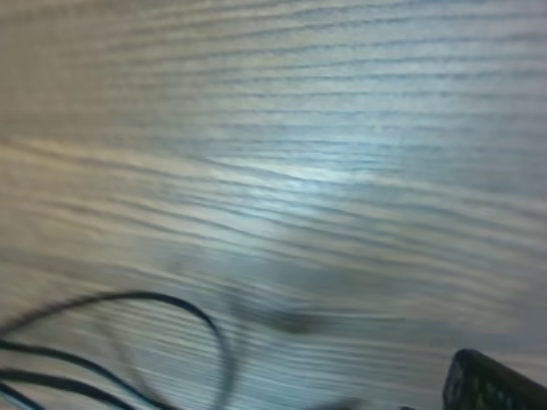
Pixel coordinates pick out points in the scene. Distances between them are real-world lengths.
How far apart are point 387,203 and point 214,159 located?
0.097m

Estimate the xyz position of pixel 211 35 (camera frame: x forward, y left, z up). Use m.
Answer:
(0.287, 0.036, 0.098)

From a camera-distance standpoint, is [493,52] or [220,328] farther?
[220,328]

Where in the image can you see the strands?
(161, 364)

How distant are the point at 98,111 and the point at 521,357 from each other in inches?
10.44

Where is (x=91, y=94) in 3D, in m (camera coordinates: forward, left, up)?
(0.299, 0.113, 0.068)

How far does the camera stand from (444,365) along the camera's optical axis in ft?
0.905

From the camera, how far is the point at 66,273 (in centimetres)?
30.5

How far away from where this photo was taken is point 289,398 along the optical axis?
0.288 m

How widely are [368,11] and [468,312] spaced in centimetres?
16.4

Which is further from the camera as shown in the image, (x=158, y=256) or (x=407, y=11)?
(x=158, y=256)

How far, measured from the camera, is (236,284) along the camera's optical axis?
0.290 m

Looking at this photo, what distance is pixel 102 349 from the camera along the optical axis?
0.303 meters

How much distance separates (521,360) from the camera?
27.1 cm

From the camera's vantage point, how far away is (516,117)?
26.7cm

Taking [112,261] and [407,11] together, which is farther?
[112,261]

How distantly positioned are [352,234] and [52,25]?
0.224 metres

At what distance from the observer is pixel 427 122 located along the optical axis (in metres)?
0.273
